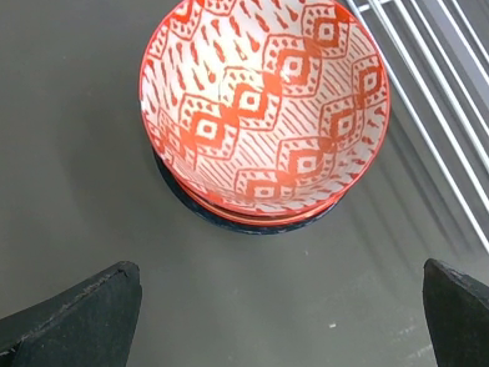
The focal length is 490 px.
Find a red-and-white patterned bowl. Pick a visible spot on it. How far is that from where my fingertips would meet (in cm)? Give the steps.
Where the fingertips would meet: at (278, 273), depth ≈ 14.9 cm
Red-and-white patterned bowl: at (265, 81), depth ≈ 27.2 cm
Ahead = object depth − fingertip depth = 27.2 − 14.9 = 12.3 cm
Right of the fingertips ≈ -0.7 cm
Down from the fingertips ≈ -9.1 cm
Distance = √(ahead² + right² + down²) = √(12.3² + (-0.7)² + (-9.1)²) = 15.3 cm
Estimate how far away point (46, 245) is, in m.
0.296
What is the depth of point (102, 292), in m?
0.120
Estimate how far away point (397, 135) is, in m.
0.344
